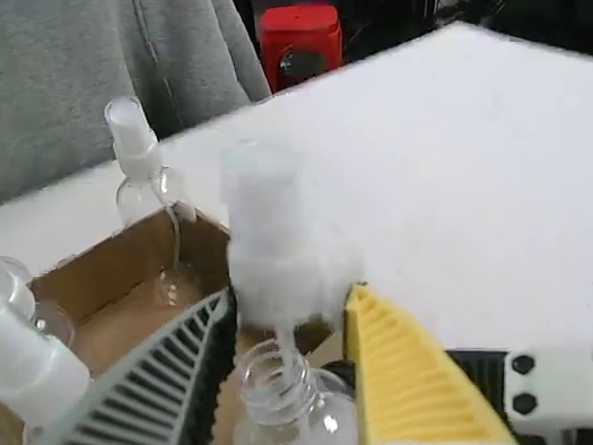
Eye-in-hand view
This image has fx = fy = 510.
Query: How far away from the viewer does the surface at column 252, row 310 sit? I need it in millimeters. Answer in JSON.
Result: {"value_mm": 128}
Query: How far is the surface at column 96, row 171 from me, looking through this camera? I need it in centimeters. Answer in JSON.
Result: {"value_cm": 53.3}
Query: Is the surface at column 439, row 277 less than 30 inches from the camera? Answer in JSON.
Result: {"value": true}
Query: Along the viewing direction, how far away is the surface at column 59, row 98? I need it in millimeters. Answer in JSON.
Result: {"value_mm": 483}
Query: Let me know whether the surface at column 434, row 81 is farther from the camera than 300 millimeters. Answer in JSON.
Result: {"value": true}
